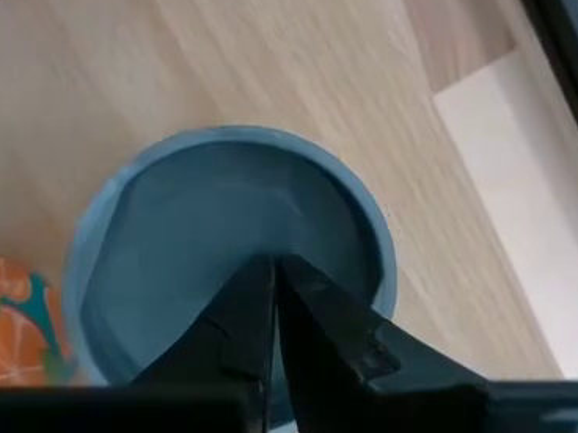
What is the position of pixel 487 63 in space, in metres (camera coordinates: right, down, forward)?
(0.075, -0.059, 0.200)

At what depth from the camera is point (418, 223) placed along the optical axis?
163 mm

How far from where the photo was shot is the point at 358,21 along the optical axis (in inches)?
5.87

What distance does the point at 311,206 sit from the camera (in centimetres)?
12.9

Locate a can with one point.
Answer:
[230, 254]

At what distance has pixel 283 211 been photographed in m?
0.13

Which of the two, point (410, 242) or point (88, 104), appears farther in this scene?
point (410, 242)

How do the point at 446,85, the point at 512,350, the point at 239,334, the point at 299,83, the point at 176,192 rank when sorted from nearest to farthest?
the point at 239,334
the point at 176,192
the point at 299,83
the point at 512,350
the point at 446,85

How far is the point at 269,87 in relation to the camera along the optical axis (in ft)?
0.48

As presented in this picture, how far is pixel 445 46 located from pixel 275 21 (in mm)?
81

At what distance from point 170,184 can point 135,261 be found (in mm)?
21

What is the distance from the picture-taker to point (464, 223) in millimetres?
166

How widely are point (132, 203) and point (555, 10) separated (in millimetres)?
168

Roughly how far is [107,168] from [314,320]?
93 millimetres

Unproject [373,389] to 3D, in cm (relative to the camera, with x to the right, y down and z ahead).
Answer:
(0.9, 1.9, 5.7)

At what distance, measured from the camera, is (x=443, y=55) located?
7.73 inches

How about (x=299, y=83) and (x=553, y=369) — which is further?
(x=553, y=369)

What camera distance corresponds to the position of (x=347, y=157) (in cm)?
15.5
